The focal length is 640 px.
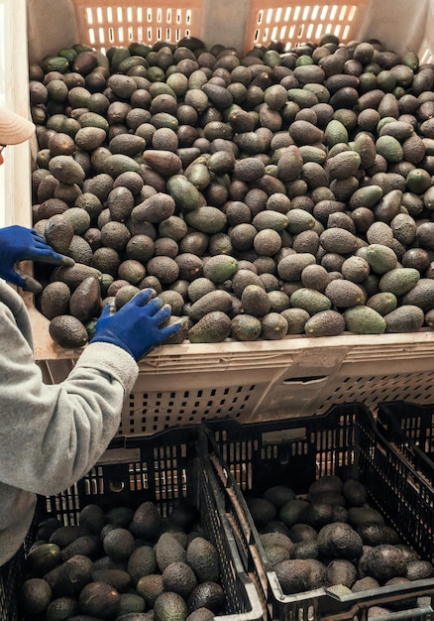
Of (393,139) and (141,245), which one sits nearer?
(141,245)

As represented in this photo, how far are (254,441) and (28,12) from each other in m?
2.16

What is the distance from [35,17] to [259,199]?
1.43 meters

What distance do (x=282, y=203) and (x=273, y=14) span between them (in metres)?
1.34

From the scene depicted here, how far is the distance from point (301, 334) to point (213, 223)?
571 millimetres

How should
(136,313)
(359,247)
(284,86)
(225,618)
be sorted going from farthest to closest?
1. (284,86)
2. (359,247)
3. (136,313)
4. (225,618)

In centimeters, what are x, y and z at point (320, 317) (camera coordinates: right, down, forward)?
(36, 3, 221)

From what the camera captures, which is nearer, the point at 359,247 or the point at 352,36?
the point at 359,247

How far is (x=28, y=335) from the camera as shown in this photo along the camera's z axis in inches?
62.0

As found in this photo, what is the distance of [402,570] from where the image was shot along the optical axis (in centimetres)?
195

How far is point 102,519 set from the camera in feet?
7.18

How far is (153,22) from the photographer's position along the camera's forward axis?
10.6ft

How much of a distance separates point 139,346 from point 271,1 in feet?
7.17

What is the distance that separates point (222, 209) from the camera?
2.62m

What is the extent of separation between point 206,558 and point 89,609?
0.37m

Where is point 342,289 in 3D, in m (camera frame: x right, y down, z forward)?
(0.45, -0.08, 2.28)

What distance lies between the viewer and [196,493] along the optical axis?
7.59 feet

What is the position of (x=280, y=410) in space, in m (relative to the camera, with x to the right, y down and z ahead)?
(0.26, 0.40, 2.54)

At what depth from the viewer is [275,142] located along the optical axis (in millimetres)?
2795

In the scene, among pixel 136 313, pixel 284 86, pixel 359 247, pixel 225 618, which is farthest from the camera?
pixel 284 86

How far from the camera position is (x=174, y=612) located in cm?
178

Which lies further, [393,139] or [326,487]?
[393,139]

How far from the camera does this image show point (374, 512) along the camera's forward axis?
7.27 feet
